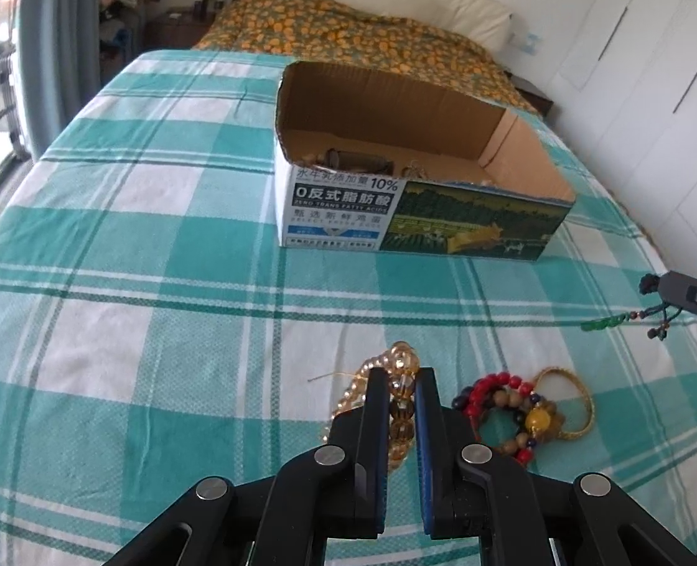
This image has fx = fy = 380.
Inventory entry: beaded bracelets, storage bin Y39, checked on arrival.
### Point column 561, row 7 — depth? In centimetres, please. Leave out the unit.
190.9

### What depth does the camera see point column 539, row 64 at? In centimetres, please. Leave out the unit.
230.3

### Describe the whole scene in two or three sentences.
The view looks over a surface covered with a teal and white checked cloth, where strings of beads and bracelets lie near a black gripper. An open cardboard box with printed sides stands farther back. Behind it are an orange and green patterned bedspread, a pale pillow and white cabinet doors, with a blue-grey curtain on the left.

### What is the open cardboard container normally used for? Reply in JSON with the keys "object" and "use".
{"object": "cardboard box", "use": "holding, storing or carrying things"}

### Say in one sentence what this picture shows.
A black two-jawed gripper reaches toward beaded jewelry on a checked cloth, with an open cardboard box behind it.

### What is the distance between the checked bedsheet located at column 153, row 367 and point column 136, row 239, measured point to point? In centimetres, please. Leave out the unit.
12.0

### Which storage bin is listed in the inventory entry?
Bin Y39

### Which one's nearer, point column 618, row 168 or the checked bedsheet located at column 153, row 367?
checked bedsheet located at column 153, row 367

